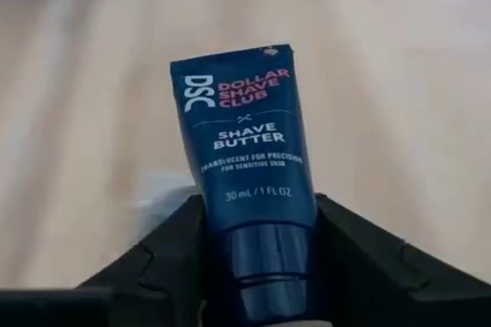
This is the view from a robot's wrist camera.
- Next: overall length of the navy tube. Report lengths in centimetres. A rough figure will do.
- Probably 6cm.
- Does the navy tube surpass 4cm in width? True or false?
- false
